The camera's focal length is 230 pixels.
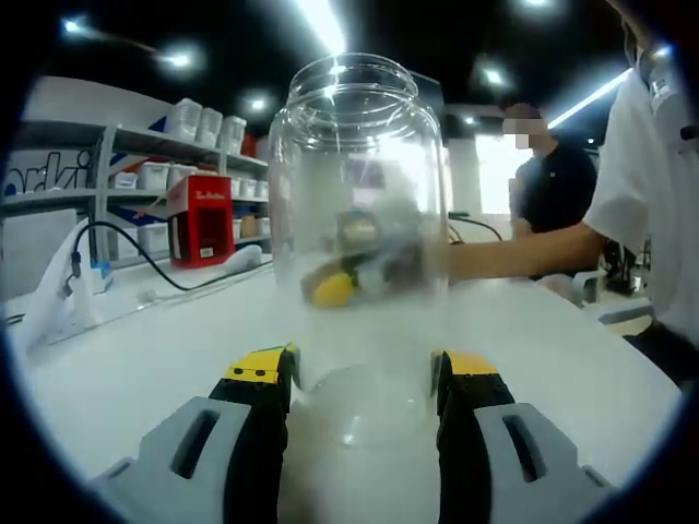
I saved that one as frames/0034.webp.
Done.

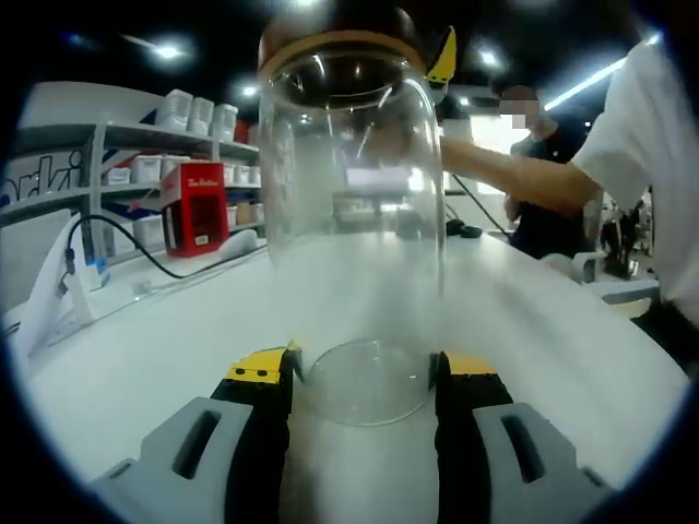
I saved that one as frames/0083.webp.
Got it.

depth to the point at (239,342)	16 centimetres
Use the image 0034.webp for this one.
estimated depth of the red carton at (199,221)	53 centimetres
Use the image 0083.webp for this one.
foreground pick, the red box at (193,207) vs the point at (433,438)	The point at (433,438)
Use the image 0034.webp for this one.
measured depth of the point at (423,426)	9 centimetres
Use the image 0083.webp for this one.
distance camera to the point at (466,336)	15 centimetres
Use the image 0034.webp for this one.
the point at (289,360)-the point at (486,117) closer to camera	The point at (289,360)
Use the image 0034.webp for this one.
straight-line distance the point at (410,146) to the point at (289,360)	11 centimetres
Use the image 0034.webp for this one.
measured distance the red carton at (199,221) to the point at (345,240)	64 centimetres
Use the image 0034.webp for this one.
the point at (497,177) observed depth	347 centimetres
